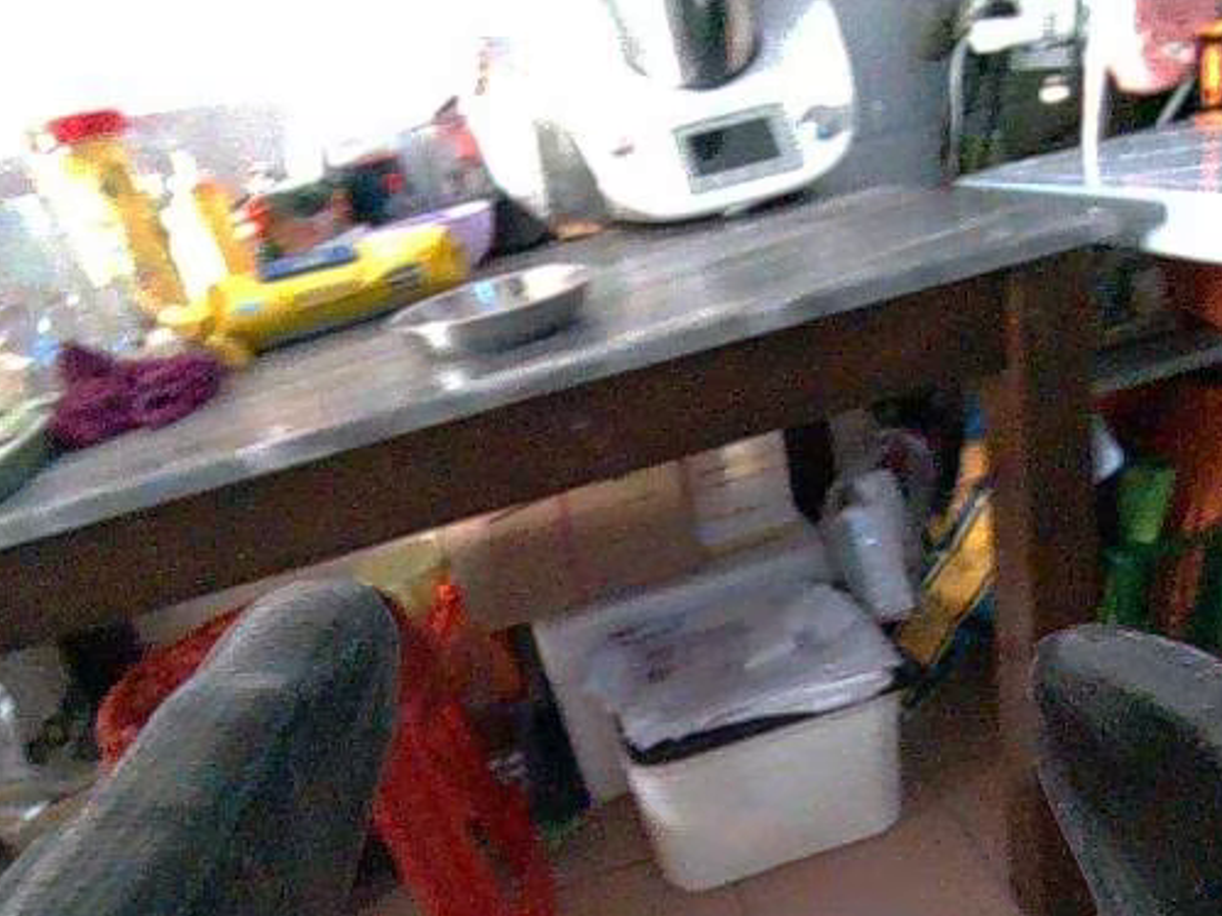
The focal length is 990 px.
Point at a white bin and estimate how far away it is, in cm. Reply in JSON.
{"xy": [797, 775], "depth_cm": 107.9}
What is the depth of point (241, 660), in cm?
7.9
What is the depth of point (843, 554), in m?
1.176
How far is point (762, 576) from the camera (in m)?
1.187
